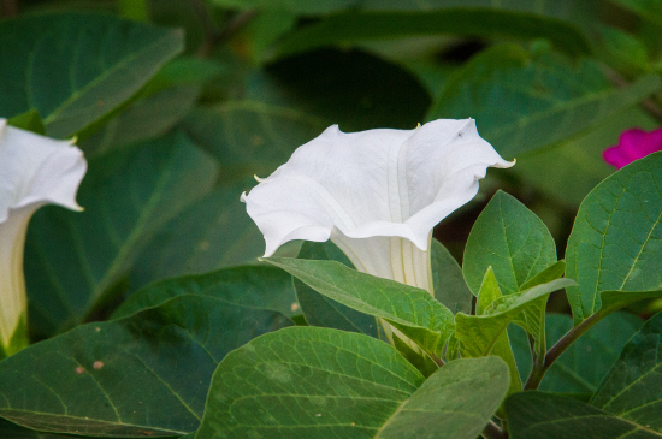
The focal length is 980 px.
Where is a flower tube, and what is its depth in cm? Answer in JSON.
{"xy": [373, 194], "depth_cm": 37.0}
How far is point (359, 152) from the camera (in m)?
0.367
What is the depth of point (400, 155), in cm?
36.4
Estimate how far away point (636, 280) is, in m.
0.329
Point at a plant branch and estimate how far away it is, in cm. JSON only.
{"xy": [560, 350], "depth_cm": 33.6}
